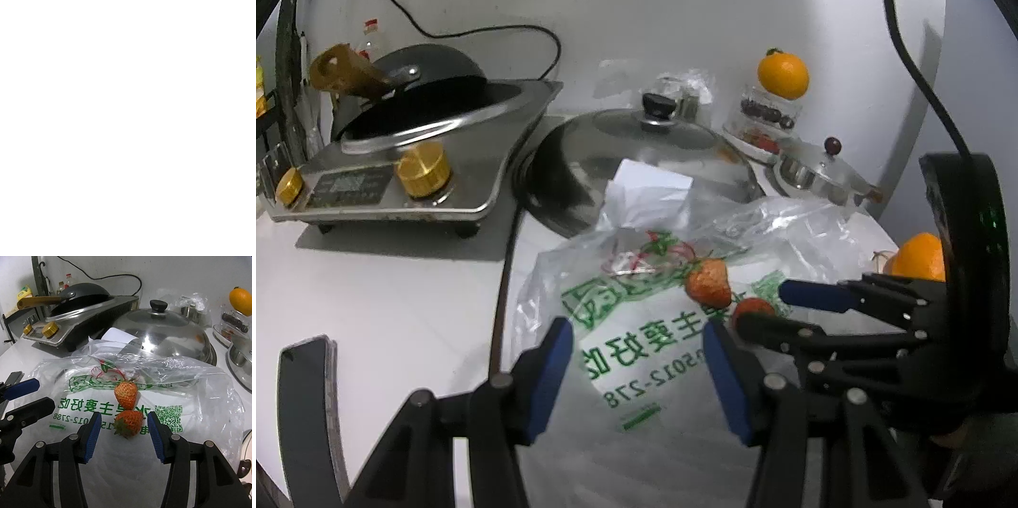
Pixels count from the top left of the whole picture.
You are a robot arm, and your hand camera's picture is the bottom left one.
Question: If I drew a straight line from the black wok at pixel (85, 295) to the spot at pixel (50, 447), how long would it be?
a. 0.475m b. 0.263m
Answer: a

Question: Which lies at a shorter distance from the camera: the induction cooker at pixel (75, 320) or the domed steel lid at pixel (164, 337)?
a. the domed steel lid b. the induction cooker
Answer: a

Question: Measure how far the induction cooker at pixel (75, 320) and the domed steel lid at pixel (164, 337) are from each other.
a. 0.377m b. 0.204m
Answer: b

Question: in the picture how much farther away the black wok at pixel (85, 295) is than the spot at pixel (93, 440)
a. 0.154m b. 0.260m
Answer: b

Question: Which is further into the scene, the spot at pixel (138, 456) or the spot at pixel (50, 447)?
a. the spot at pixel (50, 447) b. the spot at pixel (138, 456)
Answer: b

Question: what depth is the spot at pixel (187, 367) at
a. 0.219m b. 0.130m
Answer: b

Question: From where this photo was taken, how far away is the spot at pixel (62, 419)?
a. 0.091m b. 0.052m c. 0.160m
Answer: c

